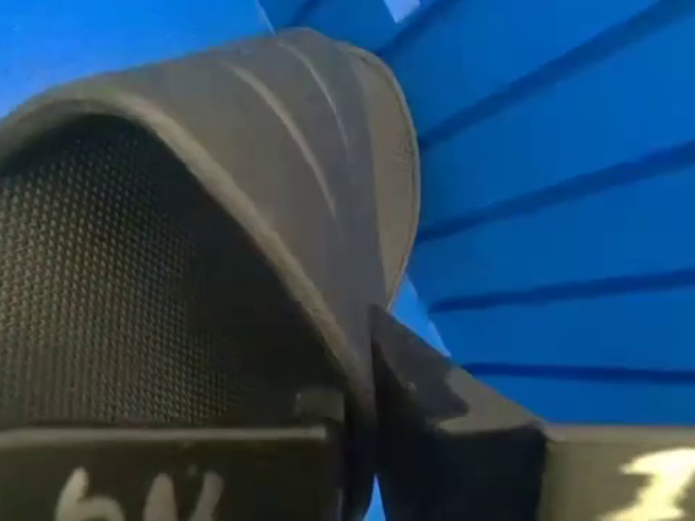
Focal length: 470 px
Camera-to-point 659,235 range? -> 13.2 centimeters
Camera-to-point 529,210 range? -> 15.2 centimeters
Camera-to-point 413,252 range? -> 19.3 centimeters
Camera-to-point 485,167 range? -> 15.4 centimeters
Camera-to-point 507,75 range? -> 13.6 centimeters
Camera-to-point 561,141 range? -> 13.6 centimeters
